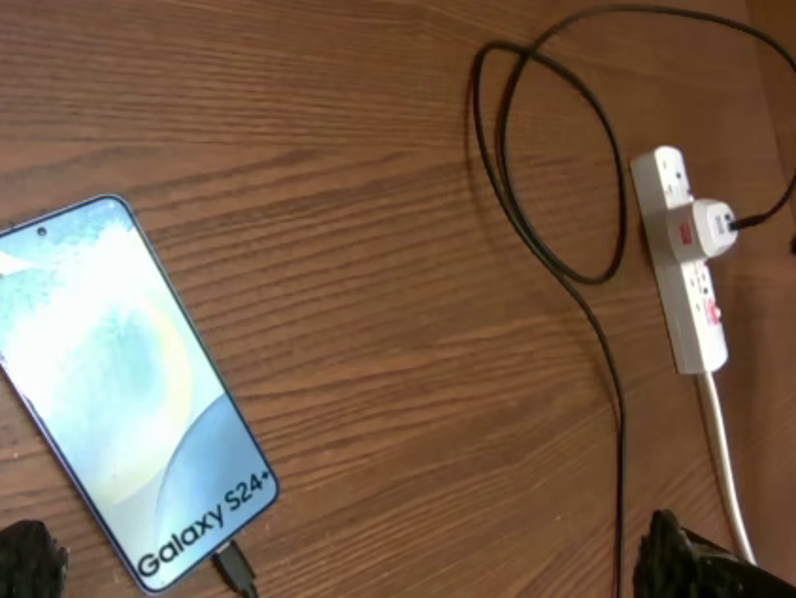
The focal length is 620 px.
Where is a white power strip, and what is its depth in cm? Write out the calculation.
Location: (685, 221)
Edges: (670, 147), (721, 364)
Size in pixels = √((721 - 670)² + (364 - 147)²) = 223 px
Physical size ≈ 20.3 cm
Distance = focal length × physical size / size in pixels = 620 × 20.3 / 223 = 56.4 cm
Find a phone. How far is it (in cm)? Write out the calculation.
Location: (61, 285)
Edges: (26, 223), (219, 545)
Size in pixels = √((219 - 26)² + (545 - 223)²) = 375 px
Physical size ≈ 15.7 cm
Distance = focal length × physical size / size in pixels = 620 × 15.7 / 375 = 26.0 cm
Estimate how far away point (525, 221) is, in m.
0.44
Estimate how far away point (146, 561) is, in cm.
25.3
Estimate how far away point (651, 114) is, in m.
0.60
